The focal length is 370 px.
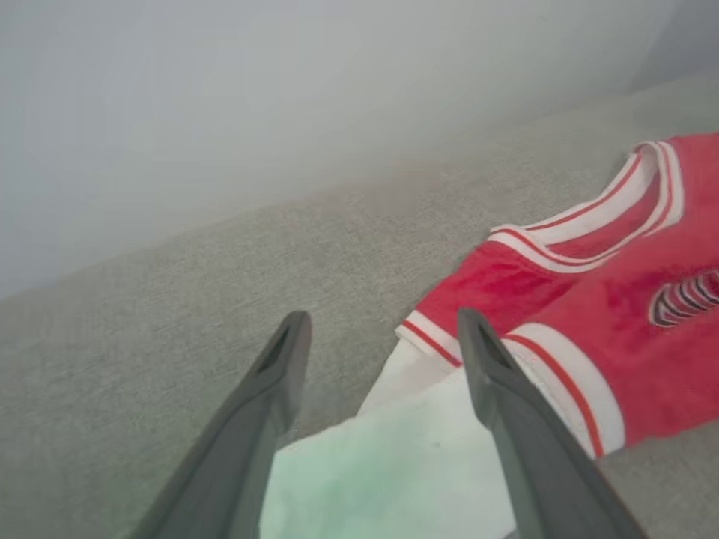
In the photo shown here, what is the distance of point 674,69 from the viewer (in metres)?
0.615

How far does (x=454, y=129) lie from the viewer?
0.496 m

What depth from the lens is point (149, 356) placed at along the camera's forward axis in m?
0.201

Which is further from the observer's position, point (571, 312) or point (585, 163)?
point (585, 163)

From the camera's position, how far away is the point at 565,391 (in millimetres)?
124

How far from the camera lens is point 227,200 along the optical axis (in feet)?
1.396

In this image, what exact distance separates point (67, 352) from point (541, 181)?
12.99 inches

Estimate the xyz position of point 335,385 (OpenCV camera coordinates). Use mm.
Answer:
(-12, 58, 181)

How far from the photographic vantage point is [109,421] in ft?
0.592

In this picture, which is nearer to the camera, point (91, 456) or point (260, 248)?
point (91, 456)

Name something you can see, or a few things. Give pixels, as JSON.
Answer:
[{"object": "white sleeve", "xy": [408, 448]}]

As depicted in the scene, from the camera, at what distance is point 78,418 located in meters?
0.182

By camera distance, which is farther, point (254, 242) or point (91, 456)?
point (254, 242)

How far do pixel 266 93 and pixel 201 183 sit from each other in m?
0.115

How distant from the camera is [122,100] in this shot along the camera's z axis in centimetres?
31.7

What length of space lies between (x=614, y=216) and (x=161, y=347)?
0.290 meters

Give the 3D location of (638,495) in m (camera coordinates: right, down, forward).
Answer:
(0.121, 0.099, 0.140)

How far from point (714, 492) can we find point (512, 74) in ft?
1.610
